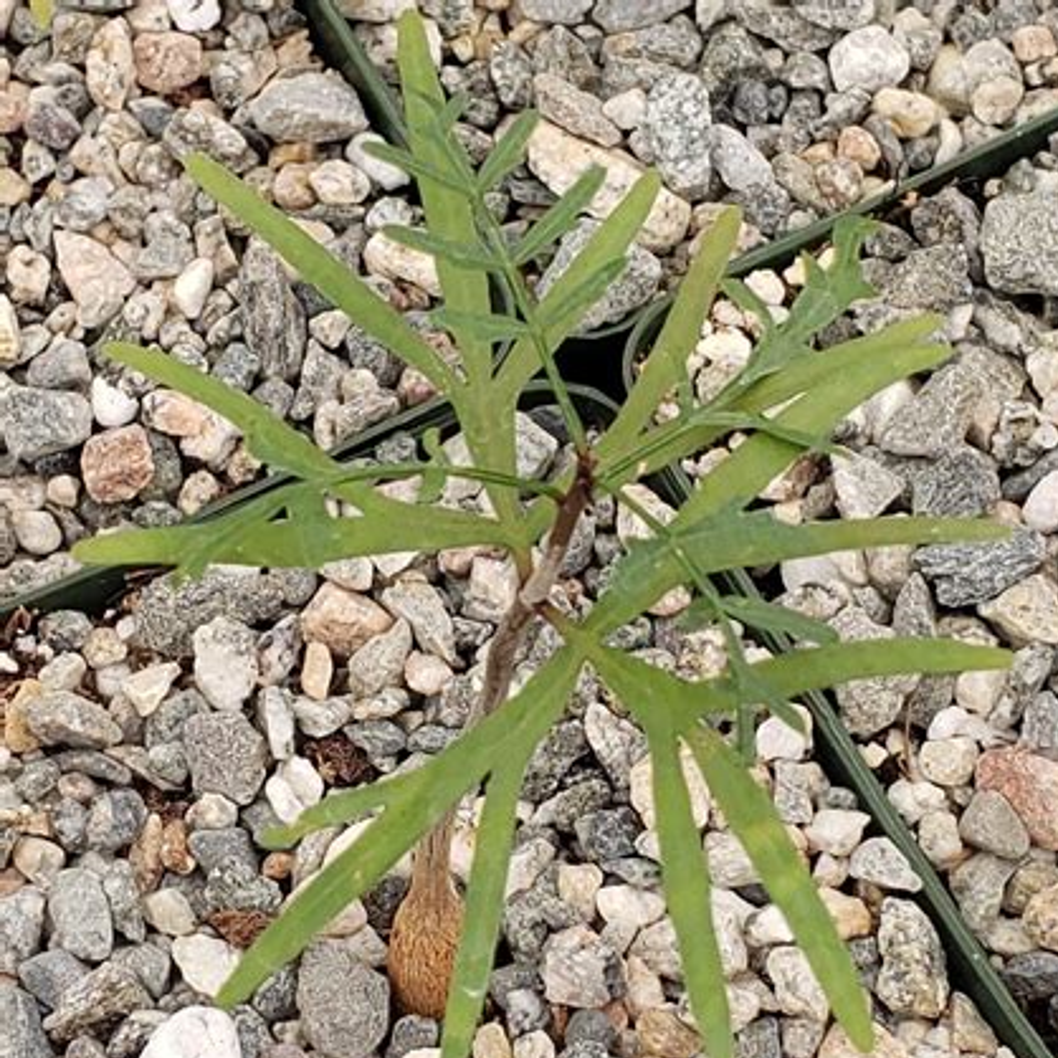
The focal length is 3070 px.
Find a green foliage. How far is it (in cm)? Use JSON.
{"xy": [547, 515], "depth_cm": 31.3}
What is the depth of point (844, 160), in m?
0.433
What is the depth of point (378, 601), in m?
0.390
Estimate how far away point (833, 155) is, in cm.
43.7
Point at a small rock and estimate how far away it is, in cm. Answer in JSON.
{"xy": [1051, 798], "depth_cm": 37.3}
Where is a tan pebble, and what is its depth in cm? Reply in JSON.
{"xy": [117, 464], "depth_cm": 39.7}
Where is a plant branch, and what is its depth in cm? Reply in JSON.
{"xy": [504, 659], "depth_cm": 30.9}
